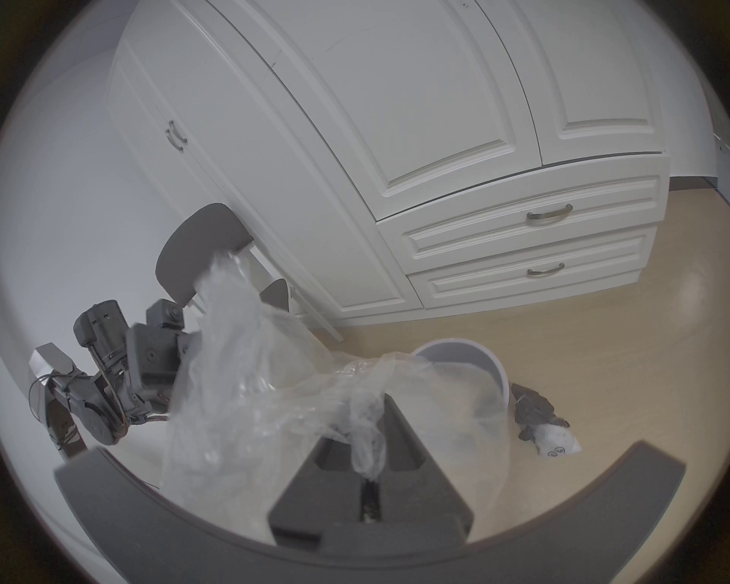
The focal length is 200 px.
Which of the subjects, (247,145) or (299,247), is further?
(299,247)

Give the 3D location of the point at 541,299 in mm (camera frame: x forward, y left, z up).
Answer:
(505, -571, -22)

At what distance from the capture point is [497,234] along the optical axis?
0.399 metres

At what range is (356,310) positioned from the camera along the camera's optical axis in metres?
0.812

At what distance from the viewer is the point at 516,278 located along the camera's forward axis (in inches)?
19.00

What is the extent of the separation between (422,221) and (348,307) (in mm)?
487

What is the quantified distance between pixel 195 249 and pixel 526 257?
98.5 centimetres

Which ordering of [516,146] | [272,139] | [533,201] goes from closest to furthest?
[516,146]
[533,201]
[272,139]

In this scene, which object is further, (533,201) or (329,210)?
(329,210)

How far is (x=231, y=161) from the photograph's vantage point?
1.404ft

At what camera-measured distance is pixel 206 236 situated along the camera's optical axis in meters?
0.522

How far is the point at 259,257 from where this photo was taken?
630 millimetres

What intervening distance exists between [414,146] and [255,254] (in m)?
0.579

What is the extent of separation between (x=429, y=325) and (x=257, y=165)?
0.764 meters

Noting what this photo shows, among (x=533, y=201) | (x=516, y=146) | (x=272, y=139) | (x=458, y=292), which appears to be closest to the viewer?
(x=516, y=146)

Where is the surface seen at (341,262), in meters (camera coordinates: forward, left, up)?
(0.629, 0.073, 0.095)

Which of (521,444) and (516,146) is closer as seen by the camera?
(516,146)

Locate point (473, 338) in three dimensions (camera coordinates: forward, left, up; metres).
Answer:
(0.591, -0.357, -0.153)

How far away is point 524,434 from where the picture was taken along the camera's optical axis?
0.319 metres

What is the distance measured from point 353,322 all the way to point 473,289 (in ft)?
1.780

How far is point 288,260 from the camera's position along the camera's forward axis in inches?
27.24

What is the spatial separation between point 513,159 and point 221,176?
76.2 cm

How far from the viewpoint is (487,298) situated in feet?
1.858
